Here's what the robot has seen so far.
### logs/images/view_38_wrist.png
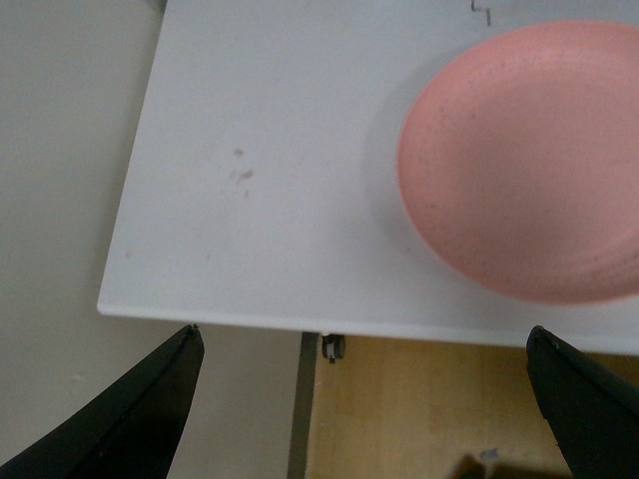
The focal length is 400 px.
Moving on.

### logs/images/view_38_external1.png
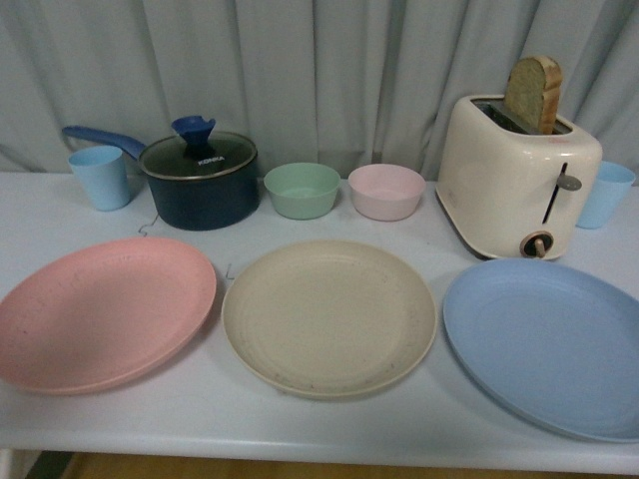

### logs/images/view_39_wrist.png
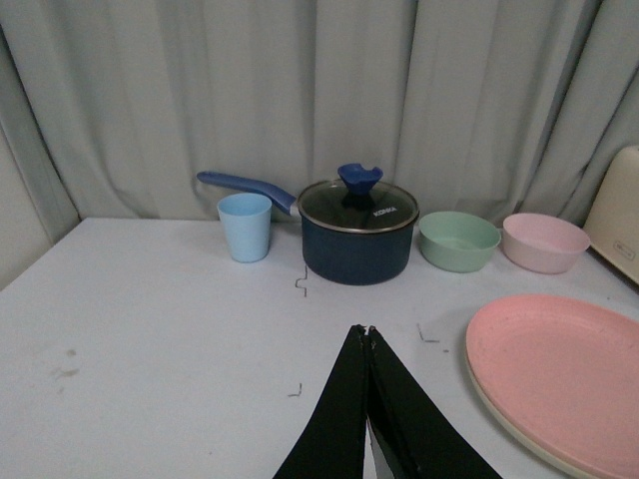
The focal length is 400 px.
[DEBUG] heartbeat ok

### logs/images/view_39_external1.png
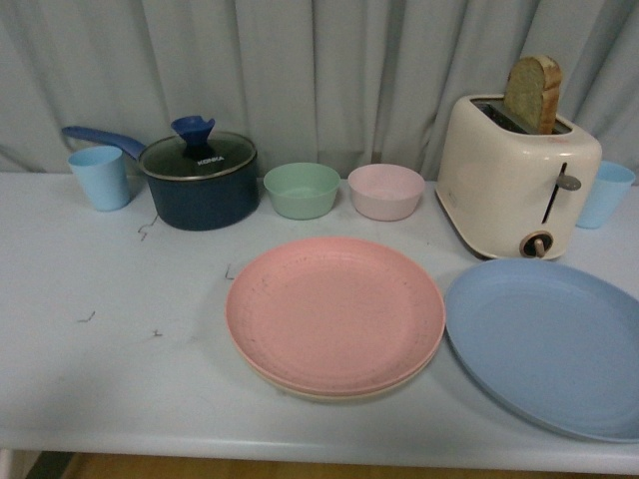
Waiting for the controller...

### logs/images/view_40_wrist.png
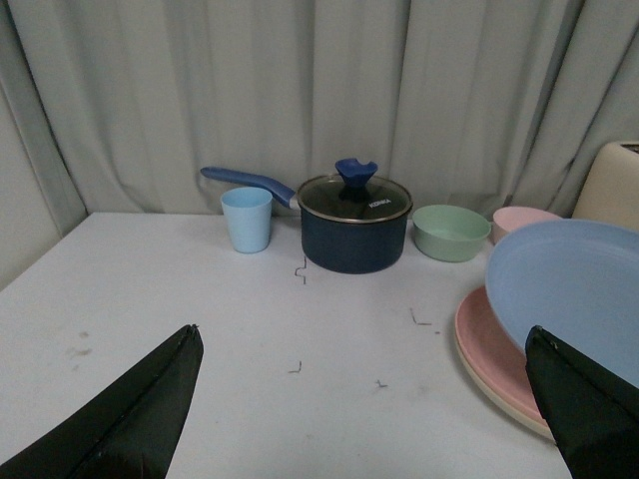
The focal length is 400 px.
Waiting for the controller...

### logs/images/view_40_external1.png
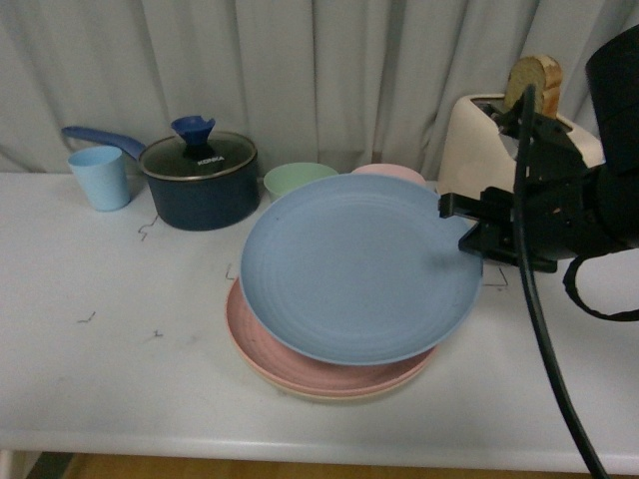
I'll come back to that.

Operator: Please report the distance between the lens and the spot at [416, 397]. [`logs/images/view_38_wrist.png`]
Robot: 103.2 centimetres.
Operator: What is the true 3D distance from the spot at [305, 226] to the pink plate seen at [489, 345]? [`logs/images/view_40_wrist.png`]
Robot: 29.0 centimetres.
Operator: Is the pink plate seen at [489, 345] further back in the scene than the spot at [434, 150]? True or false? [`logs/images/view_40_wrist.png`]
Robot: False.
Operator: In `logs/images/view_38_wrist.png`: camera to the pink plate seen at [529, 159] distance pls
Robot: 31.5 centimetres.
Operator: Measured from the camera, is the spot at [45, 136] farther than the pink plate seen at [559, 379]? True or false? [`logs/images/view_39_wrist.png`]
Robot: True.
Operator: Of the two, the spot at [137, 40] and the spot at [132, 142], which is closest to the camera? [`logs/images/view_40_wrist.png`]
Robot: The spot at [137, 40].
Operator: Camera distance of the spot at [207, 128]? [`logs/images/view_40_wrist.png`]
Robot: 61.8 centimetres.
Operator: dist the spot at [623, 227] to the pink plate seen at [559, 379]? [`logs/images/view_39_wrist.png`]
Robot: 30.2 centimetres.
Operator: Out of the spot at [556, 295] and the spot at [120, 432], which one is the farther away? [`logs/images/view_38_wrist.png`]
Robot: The spot at [556, 295].
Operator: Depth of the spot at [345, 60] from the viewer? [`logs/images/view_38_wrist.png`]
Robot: 40.7 centimetres.
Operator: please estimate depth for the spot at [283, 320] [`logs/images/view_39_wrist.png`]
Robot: 48.8 centimetres.
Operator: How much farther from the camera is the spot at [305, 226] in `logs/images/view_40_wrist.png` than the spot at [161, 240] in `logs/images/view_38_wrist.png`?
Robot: 16.0 centimetres.
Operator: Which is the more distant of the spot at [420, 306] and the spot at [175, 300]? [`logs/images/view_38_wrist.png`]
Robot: The spot at [175, 300].
